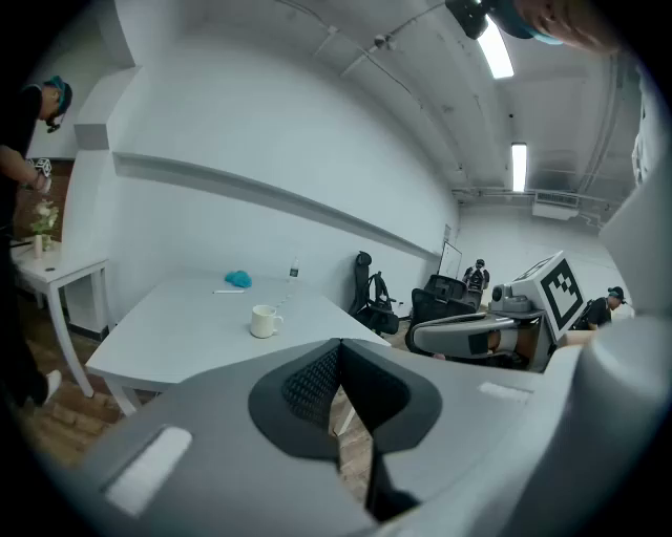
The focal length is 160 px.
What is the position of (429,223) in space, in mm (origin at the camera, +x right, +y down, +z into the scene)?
(1632, -756, 2525)

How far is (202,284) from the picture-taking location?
71.0cm

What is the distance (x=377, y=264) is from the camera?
2.11m

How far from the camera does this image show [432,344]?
0.453 ft

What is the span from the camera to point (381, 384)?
6.7 cm

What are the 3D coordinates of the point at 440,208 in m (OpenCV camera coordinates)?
(2.022, -1.151, 2.698)

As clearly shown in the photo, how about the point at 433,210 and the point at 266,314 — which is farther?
the point at 433,210

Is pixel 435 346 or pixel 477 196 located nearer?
pixel 435 346

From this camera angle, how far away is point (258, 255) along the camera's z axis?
125.6 cm

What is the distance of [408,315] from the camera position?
295.1cm

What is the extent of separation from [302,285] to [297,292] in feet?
0.56

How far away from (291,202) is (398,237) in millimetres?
1482

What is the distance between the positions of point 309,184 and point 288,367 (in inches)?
56.07

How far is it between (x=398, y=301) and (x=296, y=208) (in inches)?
86.91

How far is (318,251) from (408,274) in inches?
71.30

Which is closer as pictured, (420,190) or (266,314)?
(266,314)

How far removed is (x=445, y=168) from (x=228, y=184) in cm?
337.8

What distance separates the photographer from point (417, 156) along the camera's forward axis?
2028 mm

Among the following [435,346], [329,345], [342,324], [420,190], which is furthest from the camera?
[420,190]

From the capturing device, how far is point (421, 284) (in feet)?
9.86

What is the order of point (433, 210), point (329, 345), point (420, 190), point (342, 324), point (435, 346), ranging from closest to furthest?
1. point (329, 345)
2. point (435, 346)
3. point (342, 324)
4. point (420, 190)
5. point (433, 210)

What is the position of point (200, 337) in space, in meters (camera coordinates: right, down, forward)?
(-0.417, 0.215, 0.369)

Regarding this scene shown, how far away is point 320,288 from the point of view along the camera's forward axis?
65.82 inches
